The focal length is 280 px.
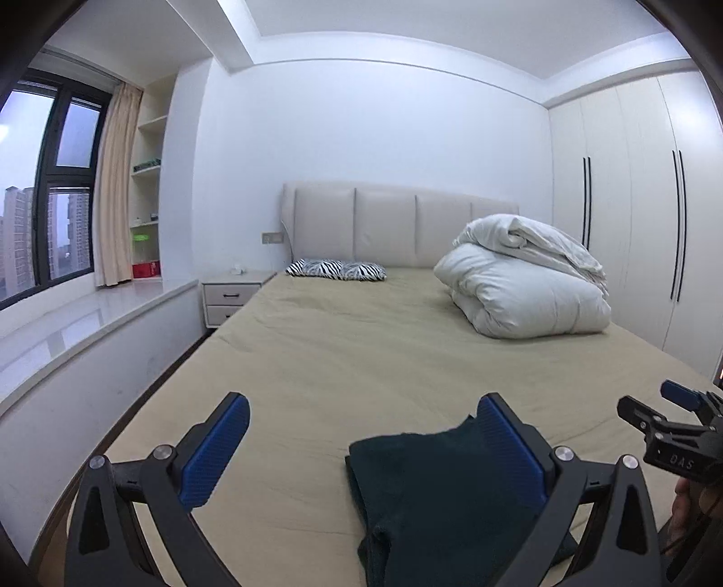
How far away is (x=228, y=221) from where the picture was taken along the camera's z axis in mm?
1913

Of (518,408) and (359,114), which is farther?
(359,114)

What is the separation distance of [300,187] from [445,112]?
52.27 inches

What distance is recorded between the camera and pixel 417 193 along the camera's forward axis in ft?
5.989

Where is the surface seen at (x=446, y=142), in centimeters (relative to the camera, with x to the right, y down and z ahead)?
(66.5, -135.2, 182.1)

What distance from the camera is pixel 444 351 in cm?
70.4

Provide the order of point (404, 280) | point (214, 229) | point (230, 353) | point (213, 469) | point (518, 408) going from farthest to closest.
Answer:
1. point (214, 229)
2. point (404, 280)
3. point (230, 353)
4. point (518, 408)
5. point (213, 469)

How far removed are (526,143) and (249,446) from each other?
9.225 ft

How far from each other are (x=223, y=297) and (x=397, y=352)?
5.031 ft

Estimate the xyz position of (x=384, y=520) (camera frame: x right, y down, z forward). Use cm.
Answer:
(2.5, 22.7, 24.1)

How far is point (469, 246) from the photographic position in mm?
986

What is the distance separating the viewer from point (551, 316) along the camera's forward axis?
71.5cm

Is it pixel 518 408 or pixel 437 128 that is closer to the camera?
pixel 518 408

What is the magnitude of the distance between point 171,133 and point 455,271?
2.166 m

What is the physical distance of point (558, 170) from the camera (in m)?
1.828

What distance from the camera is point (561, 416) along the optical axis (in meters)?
0.411

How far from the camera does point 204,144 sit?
5.036ft

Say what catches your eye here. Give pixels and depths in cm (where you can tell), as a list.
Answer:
- nightstand [232, 295]: 177.7 cm
- zebra-striped pillow [336, 269]: 162.5 cm
- folded white duvet [528, 280]: 72.8 cm
- dark green garment [434, 492]: 28.2 cm
- beige bed sheet [362, 352]: 68.0 cm
- wardrobe [641, 203]
